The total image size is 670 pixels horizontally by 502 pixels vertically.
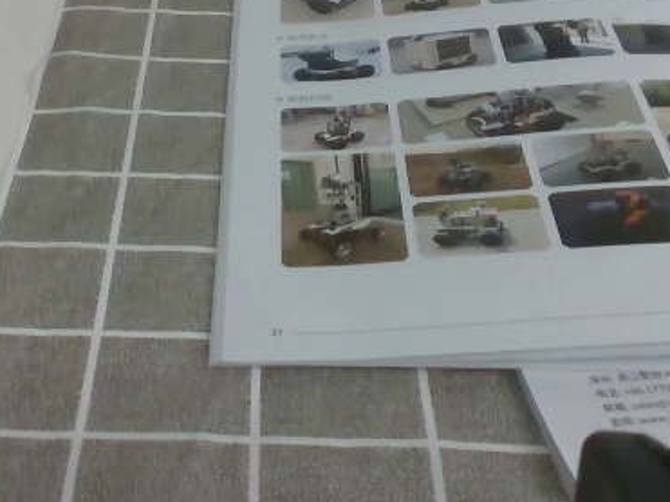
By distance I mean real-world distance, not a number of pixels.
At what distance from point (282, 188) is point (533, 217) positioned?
0.09 metres

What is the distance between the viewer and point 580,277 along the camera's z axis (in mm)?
365

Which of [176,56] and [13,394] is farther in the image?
[176,56]

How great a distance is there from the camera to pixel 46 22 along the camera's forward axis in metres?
0.50

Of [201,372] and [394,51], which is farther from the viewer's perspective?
[394,51]

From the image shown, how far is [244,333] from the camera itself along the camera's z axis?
35.0 centimetres

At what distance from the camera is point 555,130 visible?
428 millimetres

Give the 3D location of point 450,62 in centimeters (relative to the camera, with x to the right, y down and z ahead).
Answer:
(4.9, -8.0, 46.9)

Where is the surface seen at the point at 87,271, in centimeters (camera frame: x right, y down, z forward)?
(-8.6, 0.7, 37.2)

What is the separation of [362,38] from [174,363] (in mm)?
207

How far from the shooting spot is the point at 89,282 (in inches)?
14.47

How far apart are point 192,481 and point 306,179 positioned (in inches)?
5.61

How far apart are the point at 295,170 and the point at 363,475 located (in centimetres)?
14.2

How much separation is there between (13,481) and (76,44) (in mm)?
245

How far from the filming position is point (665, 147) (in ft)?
1.37

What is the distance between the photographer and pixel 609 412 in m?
0.33

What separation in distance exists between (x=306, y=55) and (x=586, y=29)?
0.397 ft

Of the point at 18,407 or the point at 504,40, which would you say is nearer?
the point at 18,407

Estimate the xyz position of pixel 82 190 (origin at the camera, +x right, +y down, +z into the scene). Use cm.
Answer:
(-9.6, -2.3, 40.6)

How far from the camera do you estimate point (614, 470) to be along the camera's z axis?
0.10 meters

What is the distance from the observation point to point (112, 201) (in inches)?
15.82
